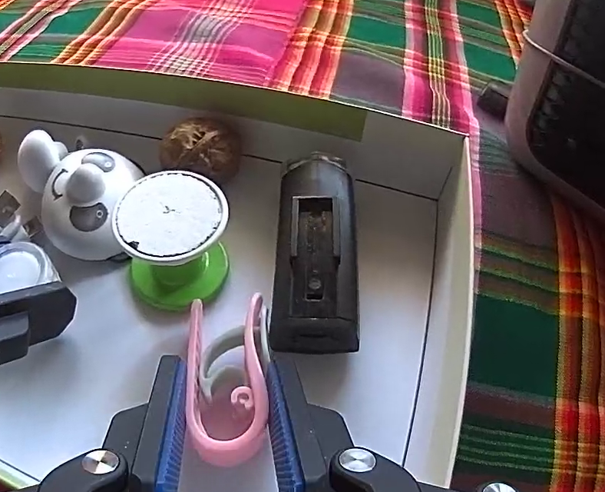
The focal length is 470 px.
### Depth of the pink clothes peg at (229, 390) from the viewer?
11.8cm.

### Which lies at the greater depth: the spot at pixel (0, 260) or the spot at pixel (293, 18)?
The spot at pixel (293, 18).

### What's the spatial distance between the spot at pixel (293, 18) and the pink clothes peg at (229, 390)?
23.9cm.

